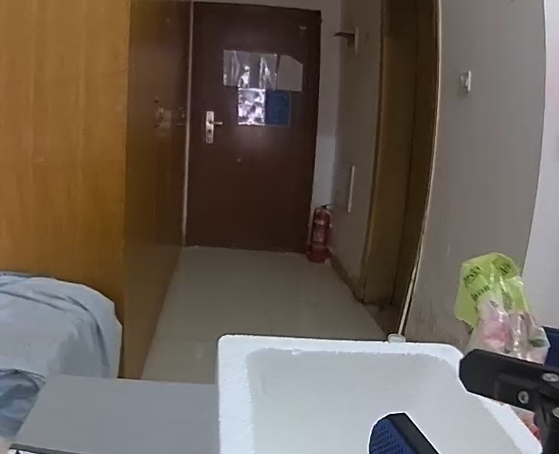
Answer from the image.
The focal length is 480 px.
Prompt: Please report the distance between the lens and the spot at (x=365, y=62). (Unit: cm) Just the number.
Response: 312.0

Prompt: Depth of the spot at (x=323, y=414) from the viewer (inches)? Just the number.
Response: 12.6

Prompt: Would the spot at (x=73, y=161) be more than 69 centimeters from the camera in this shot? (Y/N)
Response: Y.

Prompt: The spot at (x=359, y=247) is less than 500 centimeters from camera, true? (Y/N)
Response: Y.

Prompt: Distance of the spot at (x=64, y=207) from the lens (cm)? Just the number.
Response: 132.0

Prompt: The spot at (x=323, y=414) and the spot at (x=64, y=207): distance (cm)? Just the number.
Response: 122.0

